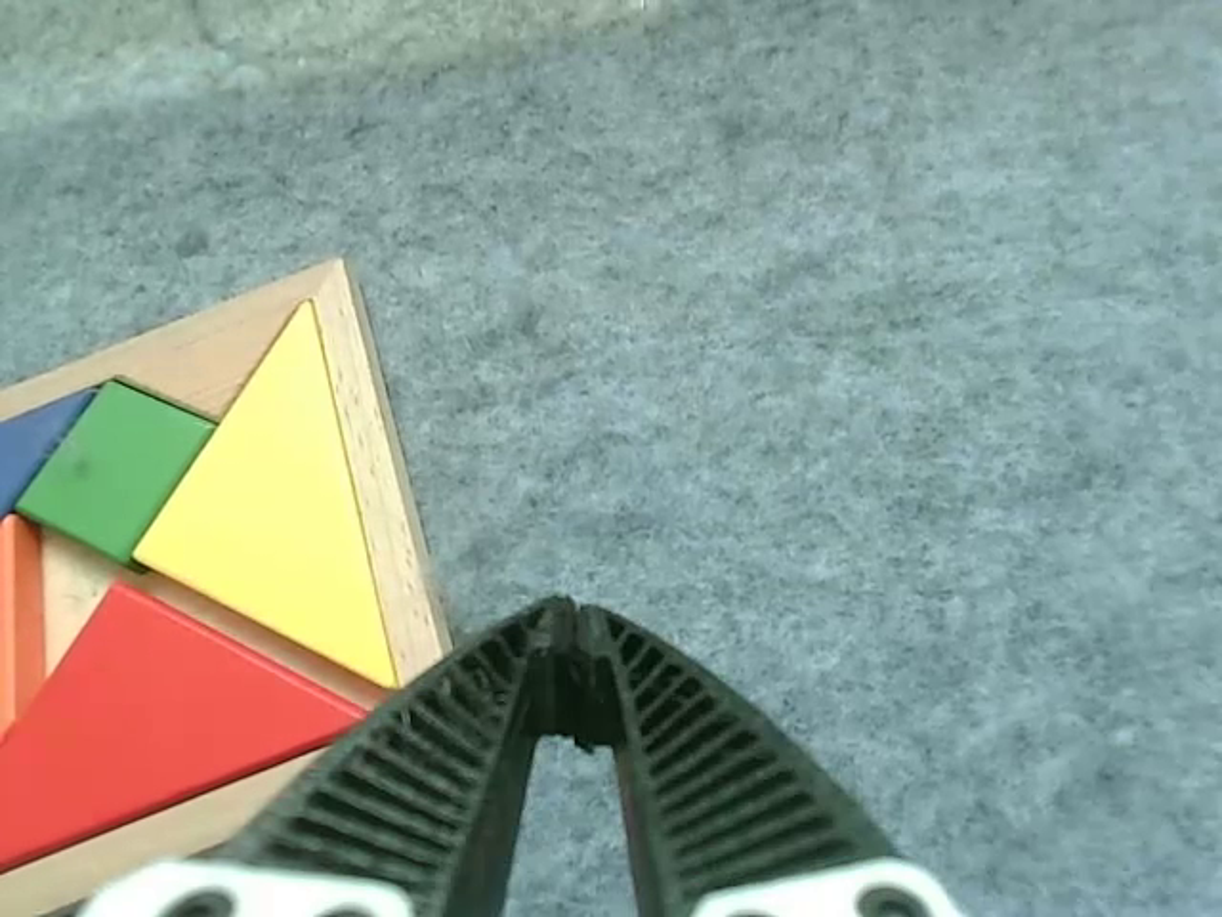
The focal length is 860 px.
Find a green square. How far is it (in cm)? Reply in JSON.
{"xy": [104, 486], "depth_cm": 18.7}
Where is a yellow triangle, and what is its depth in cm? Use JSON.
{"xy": [260, 530], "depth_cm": 17.7}
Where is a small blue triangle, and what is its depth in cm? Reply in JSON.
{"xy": [35, 430], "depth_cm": 19.7}
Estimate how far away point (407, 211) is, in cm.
22.0
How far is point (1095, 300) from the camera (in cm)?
17.9
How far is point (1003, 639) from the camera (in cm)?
15.4
